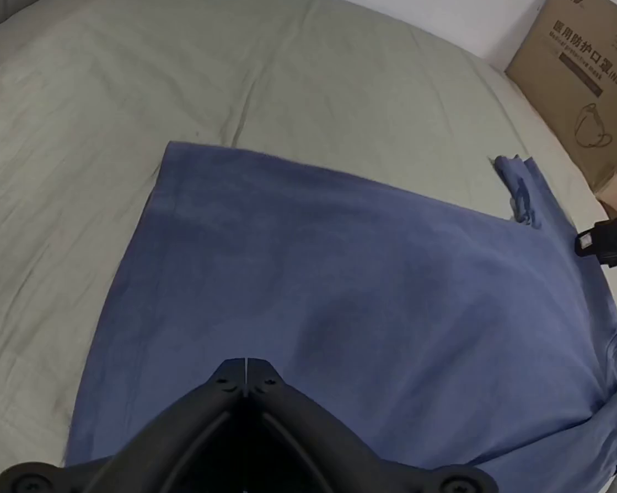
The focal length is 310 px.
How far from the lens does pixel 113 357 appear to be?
14.8cm

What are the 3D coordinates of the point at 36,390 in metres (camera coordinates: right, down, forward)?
(-0.148, 0.087, 0.119)

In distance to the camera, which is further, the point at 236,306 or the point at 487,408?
the point at 487,408

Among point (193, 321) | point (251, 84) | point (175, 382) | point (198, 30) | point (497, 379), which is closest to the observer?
point (175, 382)

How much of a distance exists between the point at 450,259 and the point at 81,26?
1.948 feet

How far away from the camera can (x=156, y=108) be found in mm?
258

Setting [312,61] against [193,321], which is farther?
[312,61]

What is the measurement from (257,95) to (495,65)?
1105 millimetres

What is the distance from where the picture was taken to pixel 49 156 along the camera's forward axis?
0.193 m

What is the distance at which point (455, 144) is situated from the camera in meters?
0.401

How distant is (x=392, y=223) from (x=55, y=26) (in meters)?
0.577

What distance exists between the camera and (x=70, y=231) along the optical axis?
0.566 feet

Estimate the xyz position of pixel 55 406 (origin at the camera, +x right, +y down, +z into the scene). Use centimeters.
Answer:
(-13.4, 9.4, 12.0)

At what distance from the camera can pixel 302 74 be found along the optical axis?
0.367m

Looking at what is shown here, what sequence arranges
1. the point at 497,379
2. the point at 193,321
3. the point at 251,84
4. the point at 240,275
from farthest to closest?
1. the point at 251,84
2. the point at 497,379
3. the point at 240,275
4. the point at 193,321

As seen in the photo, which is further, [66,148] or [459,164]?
[459,164]

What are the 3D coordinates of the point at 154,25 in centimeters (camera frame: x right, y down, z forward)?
(-22.0, -33.9, 35.3)

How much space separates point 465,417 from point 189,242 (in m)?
0.243

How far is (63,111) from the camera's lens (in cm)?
22.1

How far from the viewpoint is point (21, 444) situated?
0.099 meters

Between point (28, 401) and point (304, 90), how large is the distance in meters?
0.395

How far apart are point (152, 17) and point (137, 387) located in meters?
0.528

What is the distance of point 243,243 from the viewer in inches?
8.46
